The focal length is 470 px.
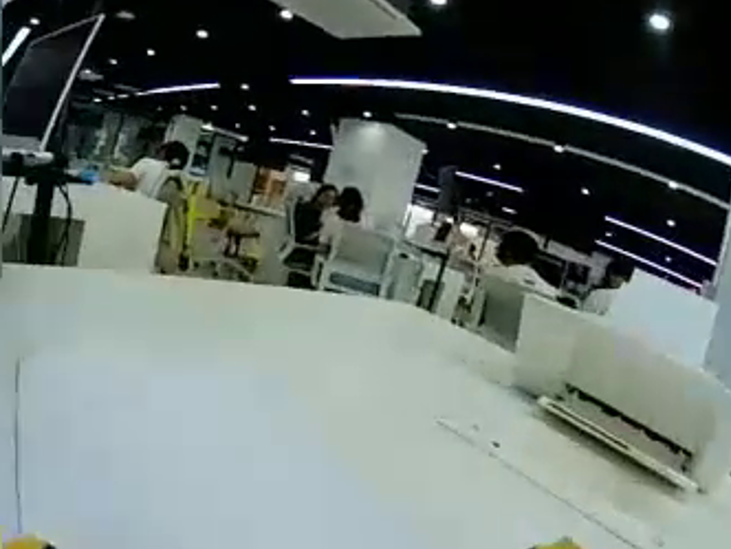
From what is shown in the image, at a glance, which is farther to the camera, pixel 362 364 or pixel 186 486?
pixel 362 364

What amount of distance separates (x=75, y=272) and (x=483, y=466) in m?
0.544

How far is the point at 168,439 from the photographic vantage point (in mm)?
255

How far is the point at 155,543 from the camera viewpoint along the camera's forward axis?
167 millimetres

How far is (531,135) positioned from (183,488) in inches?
228.27

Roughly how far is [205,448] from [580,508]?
0.326 metres

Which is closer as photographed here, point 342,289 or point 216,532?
point 216,532

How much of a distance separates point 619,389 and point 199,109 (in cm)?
561.8

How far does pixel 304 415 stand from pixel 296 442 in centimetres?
4.5

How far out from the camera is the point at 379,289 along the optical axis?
134.80 inches

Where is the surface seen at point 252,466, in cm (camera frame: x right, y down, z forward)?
(-6.8, 11.7, 26.0)

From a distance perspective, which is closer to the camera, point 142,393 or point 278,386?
point 142,393

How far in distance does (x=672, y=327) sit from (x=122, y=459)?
935 millimetres

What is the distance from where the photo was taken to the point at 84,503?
17.0cm

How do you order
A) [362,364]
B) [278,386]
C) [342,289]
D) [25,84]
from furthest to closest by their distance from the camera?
[342,289]
[25,84]
[362,364]
[278,386]

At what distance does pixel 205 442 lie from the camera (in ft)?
0.880

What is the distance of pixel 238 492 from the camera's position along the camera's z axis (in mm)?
230

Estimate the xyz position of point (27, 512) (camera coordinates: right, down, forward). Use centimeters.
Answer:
(-14.9, 10.3, 14.5)

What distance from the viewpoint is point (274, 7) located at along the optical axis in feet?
12.396

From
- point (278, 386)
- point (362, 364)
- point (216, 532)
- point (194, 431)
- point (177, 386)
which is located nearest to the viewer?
point (216, 532)

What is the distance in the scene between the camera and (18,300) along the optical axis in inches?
14.60

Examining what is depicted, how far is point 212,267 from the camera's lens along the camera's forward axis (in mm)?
4468

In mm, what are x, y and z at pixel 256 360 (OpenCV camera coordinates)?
(-108, 85, 446)
